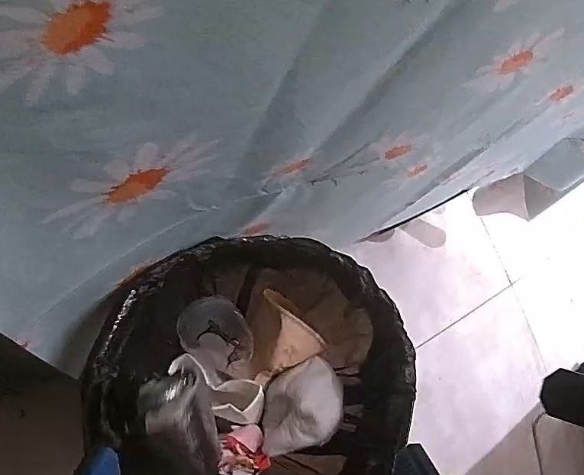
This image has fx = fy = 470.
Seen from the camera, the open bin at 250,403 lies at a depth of 0.371 metres.
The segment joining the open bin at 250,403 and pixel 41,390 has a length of 0.521 metres.
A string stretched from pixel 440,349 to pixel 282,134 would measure 0.962 metres.
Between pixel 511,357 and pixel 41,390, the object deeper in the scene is pixel 511,357.
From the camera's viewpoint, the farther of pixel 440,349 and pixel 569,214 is pixel 569,214.
